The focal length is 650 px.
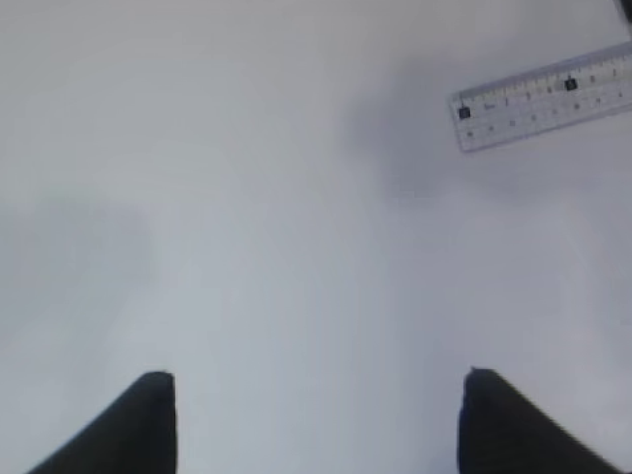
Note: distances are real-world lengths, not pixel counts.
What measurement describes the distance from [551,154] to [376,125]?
0.278 ft

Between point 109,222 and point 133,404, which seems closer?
point 133,404

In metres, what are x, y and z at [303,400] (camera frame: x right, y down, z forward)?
(-0.006, 0.078, 0.310)

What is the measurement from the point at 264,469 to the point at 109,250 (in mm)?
128

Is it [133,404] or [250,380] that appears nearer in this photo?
[133,404]

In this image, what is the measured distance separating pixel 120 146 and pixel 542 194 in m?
0.204

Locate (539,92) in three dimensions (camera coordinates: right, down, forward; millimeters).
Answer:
(107, -69, 316)

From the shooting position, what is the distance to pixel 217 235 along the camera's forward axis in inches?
12.31

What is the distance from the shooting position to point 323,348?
311mm

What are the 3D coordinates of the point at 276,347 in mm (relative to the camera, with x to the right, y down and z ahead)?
(-19, 53, 311)

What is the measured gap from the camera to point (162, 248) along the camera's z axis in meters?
0.312

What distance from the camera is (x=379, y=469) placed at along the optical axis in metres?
0.309

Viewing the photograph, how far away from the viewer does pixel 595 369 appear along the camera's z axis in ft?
1.023

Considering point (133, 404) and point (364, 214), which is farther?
point (364, 214)

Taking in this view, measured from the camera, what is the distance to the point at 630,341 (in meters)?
0.312

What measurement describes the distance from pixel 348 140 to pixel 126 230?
0.115 metres

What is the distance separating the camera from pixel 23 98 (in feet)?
1.032

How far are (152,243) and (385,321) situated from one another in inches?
4.65

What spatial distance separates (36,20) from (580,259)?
11.21 inches

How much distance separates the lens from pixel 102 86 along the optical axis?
12.42 inches

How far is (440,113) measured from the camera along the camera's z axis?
317 millimetres
